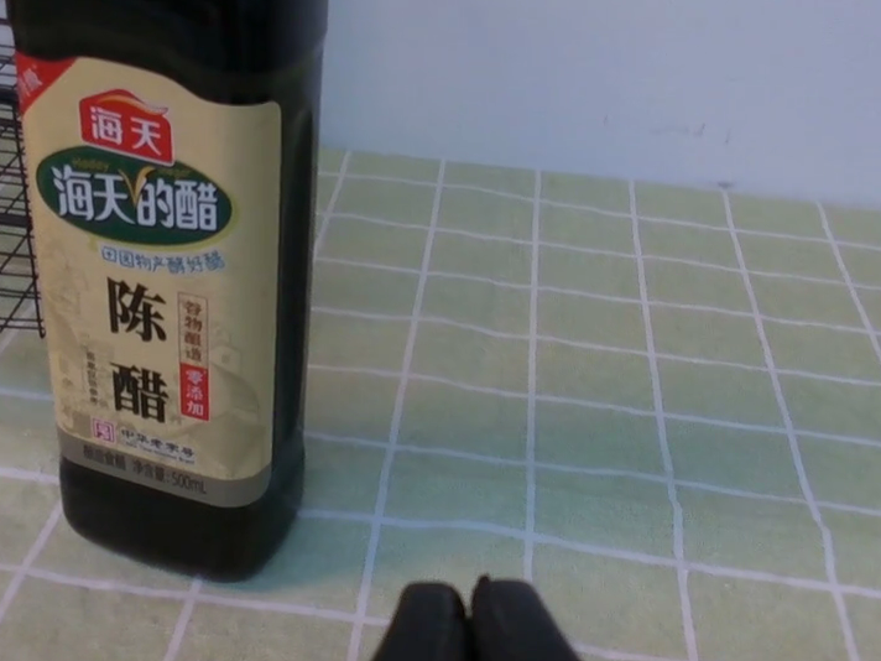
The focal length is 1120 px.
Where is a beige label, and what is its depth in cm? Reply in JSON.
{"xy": [152, 160], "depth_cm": 25.7}
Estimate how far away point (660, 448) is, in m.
0.413
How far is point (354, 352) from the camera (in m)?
0.442
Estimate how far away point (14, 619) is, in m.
0.318
